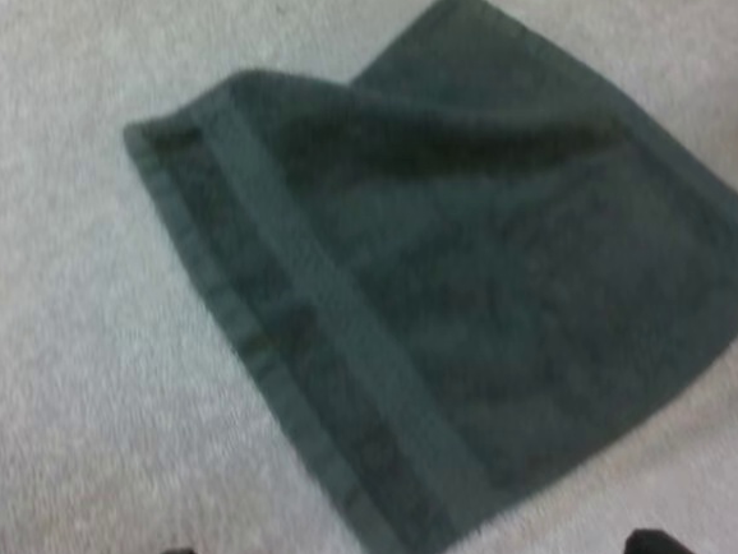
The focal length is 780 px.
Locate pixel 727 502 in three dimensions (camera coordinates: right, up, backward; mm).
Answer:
(182, -115, -394)

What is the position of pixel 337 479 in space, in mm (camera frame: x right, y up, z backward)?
(-15, -98, -374)

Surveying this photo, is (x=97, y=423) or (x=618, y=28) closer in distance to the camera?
(x=97, y=423)

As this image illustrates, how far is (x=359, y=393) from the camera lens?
1.278ft

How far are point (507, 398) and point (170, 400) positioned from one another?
169mm

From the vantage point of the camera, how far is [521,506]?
1.248 feet

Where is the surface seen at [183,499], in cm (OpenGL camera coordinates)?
(-8.7, -10.4, -36.3)

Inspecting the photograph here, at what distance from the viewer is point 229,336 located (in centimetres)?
39.3

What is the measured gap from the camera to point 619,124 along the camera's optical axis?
46.6 cm

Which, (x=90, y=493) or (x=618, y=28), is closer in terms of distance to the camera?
(x=90, y=493)

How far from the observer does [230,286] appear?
402mm

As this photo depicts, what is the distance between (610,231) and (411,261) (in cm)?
11.6

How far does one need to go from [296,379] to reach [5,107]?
21.4 cm

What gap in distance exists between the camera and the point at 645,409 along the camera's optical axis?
1.330 ft

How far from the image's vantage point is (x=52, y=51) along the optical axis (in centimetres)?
43.9

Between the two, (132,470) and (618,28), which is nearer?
(132,470)

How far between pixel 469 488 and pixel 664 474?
0.336 feet

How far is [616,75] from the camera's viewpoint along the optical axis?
1.574 ft

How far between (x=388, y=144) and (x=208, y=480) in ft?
0.675

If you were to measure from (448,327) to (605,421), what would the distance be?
0.094 metres

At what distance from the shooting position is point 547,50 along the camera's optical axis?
0.480m
